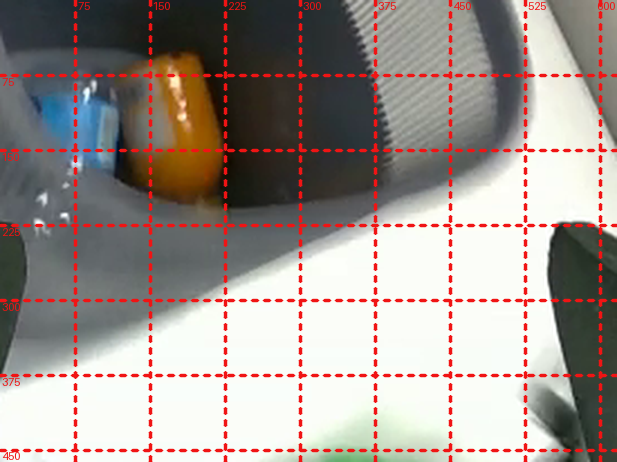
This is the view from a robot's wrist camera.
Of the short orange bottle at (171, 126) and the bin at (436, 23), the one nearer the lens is the bin.
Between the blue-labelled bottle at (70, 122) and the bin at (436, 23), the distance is 255 millimeters.
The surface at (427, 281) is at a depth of 717 millimeters.
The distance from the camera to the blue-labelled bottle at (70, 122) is 568 millimeters.
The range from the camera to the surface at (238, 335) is 622 millimeters.
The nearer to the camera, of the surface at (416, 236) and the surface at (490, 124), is the surface at (490, 124).
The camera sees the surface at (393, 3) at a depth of 470 millimeters.
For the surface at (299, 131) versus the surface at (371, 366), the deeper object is the surface at (371, 366).
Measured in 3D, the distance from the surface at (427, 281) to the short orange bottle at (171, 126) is 254 millimeters.
